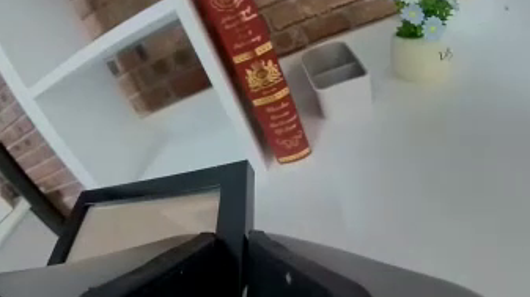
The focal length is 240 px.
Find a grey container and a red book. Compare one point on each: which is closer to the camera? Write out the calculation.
Grey container: at (337, 71), depth: about 37.9 cm
Red book: at (228, 8), depth: about 23.4 cm
Compare the depths: 23.4 < 37.9
Answer: red book
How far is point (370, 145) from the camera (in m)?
0.29
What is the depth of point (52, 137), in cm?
31.3
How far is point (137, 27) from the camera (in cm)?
24.4
